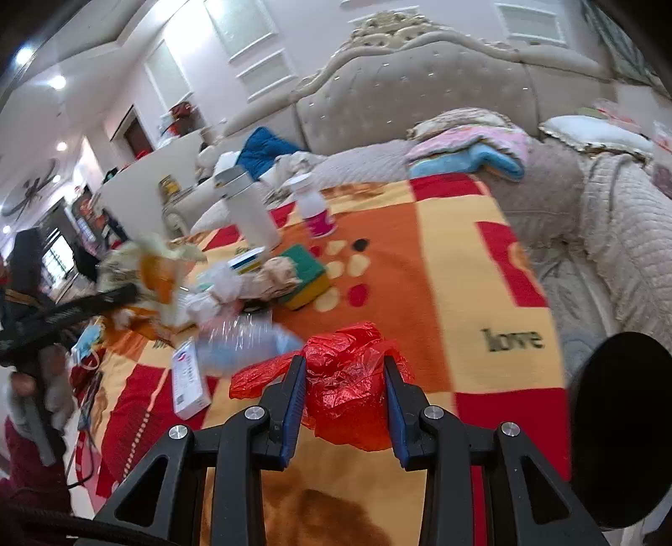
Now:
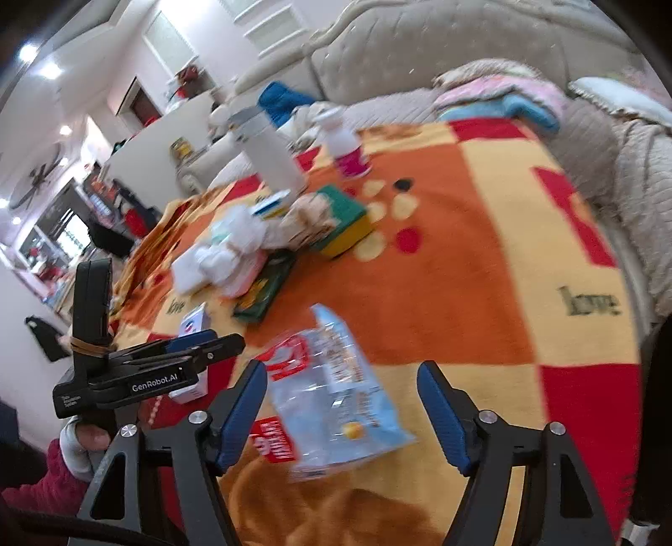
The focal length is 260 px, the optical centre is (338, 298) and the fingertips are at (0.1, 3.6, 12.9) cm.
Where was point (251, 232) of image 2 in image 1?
[231, 284]
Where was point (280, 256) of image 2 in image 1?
[254, 305]
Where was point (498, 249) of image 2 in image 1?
[430, 301]
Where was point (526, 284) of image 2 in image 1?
[450, 329]
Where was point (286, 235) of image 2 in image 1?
[259, 289]
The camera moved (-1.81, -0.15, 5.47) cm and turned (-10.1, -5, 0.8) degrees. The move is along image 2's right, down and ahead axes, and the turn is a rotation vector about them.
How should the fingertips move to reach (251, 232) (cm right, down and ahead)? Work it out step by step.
Same point in image 1: (231, 284)
Lens distortion: small
Without the rotation = (231, 284) rotated by (10.1, 5, -0.8) degrees = (254, 240)
Shift in y = 240 − 232 = 8 px, too small to triangulate
Estimated depth ≈ 23.7 cm
Right of the camera ≈ -8.4 cm
Down from the camera ≈ -6.5 cm
Offset = (right, down, depth) − fingertips = (-8.4, -6.5, 23.7) − (0.1, 3.6, 12.9) = (-8.5, -10.1, 10.8) cm
If I closed now, would that point be between the fingertips? no
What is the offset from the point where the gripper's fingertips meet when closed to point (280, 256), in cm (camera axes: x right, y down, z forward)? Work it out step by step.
Same point in image 1: (254, 305)
Lens distortion: small
Without the rotation = (254, 305) rotated by (10.1, 5, -0.8) degrees = (278, 260)
Shift in y = 260 − 256 = 4 px, too small to triangulate
Estimated depth ≈ 29.1 cm
Right of the camera = (x − centre x) × depth ÷ focal length = (280 − 338) × 29.1 ÷ 260 = -6.5 cm
Down from the camera = (y − centre y) × depth ÷ focal length = (256 − 298) × 29.1 ÷ 260 = -4.7 cm
Offset = (right, down, depth) − fingertips = (-6.5, -4.7, 29.1) − (0.1, 3.6, 12.9) = (-6.6, -8.3, 16.2) cm
If I closed now, would that point be between the fingertips? no
